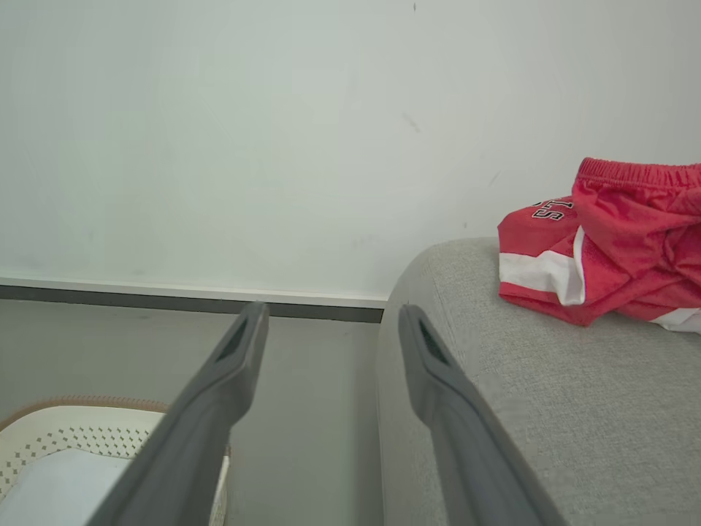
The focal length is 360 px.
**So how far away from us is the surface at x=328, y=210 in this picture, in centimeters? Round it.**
About 70 centimeters.

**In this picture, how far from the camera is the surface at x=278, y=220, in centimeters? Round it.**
Estimated at 71 centimeters.

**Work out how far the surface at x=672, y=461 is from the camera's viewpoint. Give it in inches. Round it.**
That's 8 inches.

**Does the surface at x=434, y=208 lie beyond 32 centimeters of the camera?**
yep

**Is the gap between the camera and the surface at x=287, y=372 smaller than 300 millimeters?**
nope

